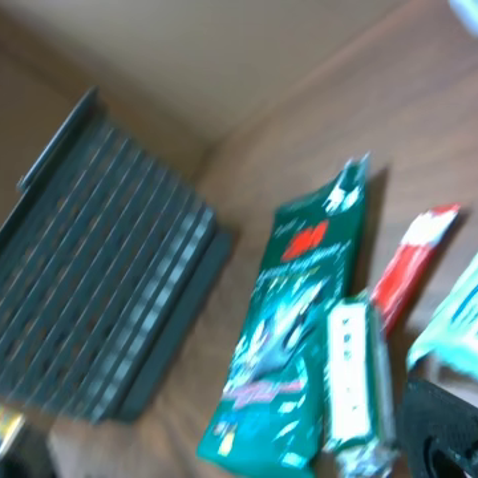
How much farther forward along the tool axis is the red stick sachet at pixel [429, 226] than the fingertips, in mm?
Around 213 mm to go.
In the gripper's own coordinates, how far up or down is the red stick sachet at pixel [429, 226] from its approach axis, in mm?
Go 49 mm down.
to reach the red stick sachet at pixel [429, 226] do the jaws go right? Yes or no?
Yes.
